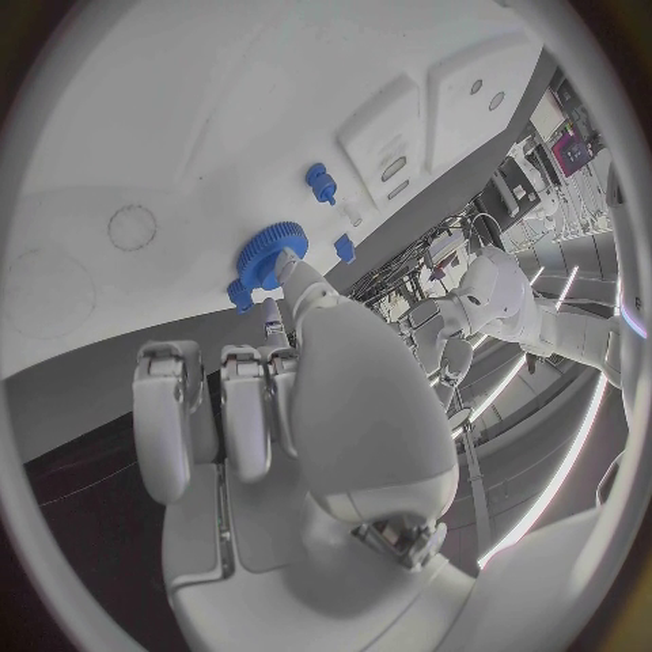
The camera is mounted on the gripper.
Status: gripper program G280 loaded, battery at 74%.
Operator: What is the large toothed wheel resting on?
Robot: It is resting on the white surface.
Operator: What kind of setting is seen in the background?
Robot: A robotics lab or workshop
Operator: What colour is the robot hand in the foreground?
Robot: The robot hand is light grey.
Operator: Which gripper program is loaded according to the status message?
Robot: G280
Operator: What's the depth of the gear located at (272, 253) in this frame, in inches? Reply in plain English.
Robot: The gear located at (272, 253) sits about 5 inches away.
